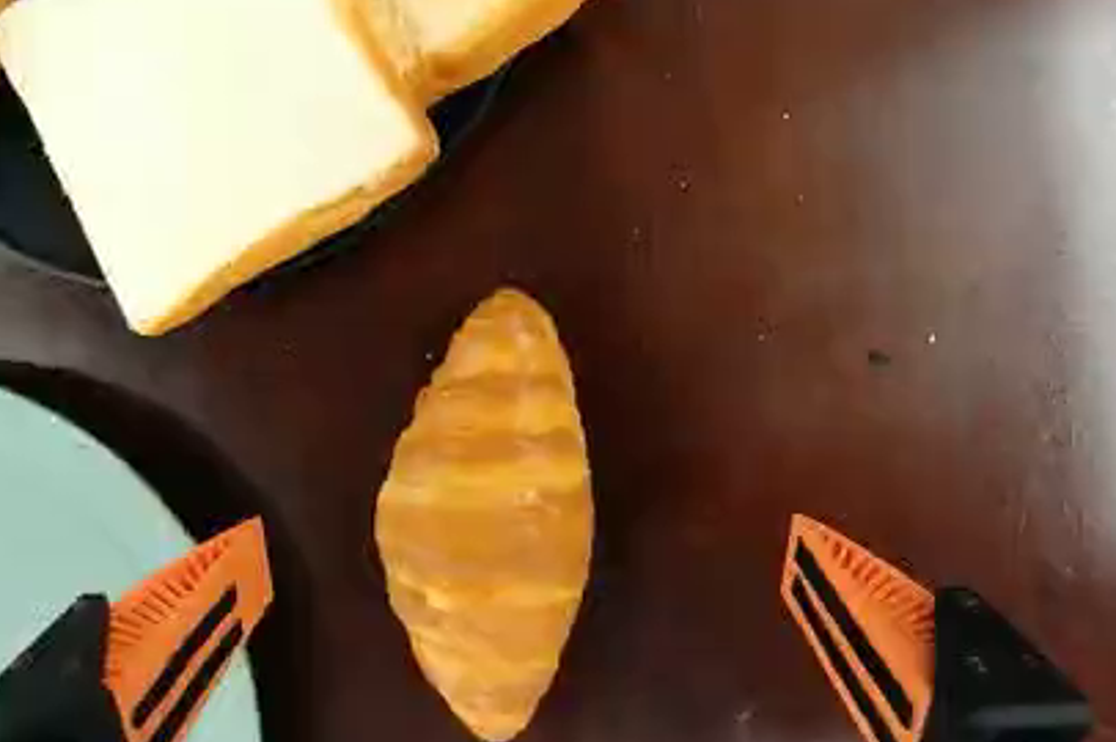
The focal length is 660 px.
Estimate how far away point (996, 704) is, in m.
0.106
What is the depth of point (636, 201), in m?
0.215
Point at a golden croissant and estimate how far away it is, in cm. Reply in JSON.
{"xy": [485, 498], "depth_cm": 18.6}
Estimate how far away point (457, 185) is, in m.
0.221
